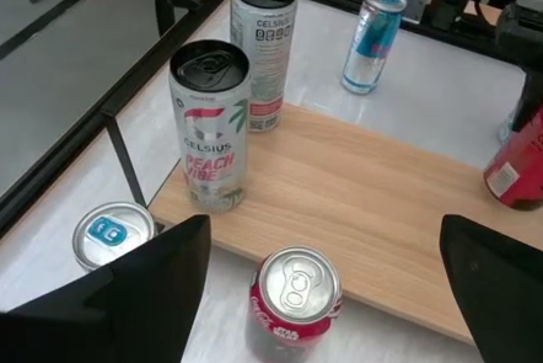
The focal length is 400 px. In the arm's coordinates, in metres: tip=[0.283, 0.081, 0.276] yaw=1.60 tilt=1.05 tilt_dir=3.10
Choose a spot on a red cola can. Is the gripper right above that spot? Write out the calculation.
Red cola can: at (295, 307)
Spot straight below the gripper: below the image
Gap right in the image ≈ 0.015 m
Gap up in the image ≈ 0.038 m
Image right, in the arm's axes = (cos(yaw), sin(yaw)) = (cos(1.60), sin(1.60)) = (-0.029, 1.000)
Image up, in the arm's axes = (-sin(yaw), cos(yaw)) = (-1.000, -0.029)
Move = gap right × image right + gap up × image up = 0.015 × (-0.029, 1.000) + 0.038 × (-1.000, -0.029) = (-0.038, 0.014) m
New position = tip + move = (0.283, 0.081) + (-0.038, 0.014) = (0.245, 0.095) m
Length of the move = √((-0.038)² + 0.014²) = 0.040 m
Lined up (within 0.02 m)? 0.040 ≥ 0.02, so no
